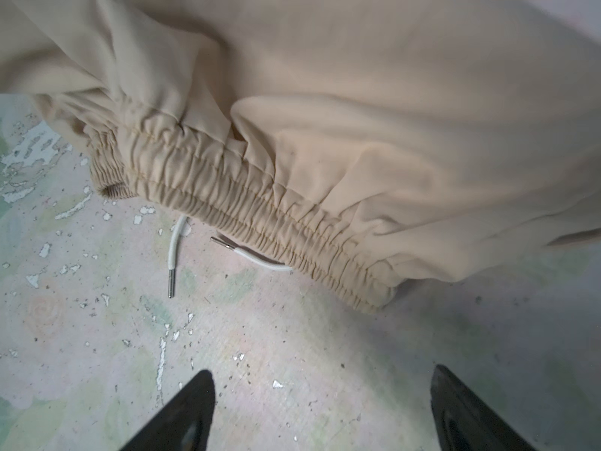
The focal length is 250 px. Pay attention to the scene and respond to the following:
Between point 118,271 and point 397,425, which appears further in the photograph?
point 118,271

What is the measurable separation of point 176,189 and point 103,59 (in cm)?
7.1

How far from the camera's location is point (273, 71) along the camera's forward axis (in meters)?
0.155

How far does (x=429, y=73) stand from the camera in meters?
0.139

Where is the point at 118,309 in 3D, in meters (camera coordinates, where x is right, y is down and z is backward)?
(-0.142, 0.062, -0.209)

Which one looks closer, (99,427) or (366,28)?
(366,28)

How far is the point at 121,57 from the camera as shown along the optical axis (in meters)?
0.135

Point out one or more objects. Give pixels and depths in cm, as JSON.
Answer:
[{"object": "white drawstring", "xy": [173, 251], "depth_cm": 20.6}]

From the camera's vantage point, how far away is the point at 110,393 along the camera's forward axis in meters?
0.195

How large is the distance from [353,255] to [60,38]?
186 mm

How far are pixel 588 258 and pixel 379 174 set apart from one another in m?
0.137

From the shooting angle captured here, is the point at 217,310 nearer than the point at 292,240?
No

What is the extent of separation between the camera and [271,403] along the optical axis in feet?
0.548

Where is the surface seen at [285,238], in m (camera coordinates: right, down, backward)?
(-0.009, 0.008, -0.163)

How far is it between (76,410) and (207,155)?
20.8 centimetres

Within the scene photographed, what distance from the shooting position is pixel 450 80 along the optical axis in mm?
138

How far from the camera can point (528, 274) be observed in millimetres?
147

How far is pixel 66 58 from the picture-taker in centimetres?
15.1
